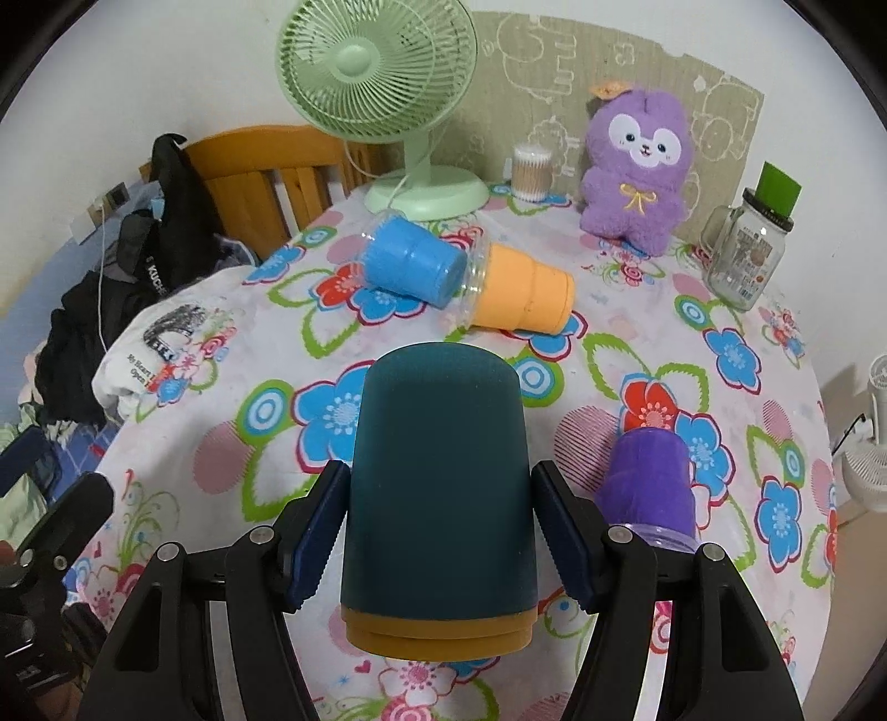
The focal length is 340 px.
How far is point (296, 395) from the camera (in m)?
0.246
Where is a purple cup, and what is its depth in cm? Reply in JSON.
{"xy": [645, 494], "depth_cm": 13.2}
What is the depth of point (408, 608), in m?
0.076
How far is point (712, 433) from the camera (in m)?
0.210
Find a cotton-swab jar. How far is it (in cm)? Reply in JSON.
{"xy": [531, 161], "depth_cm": 37.5}
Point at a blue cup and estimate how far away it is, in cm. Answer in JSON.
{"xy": [404, 261], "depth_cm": 26.0}
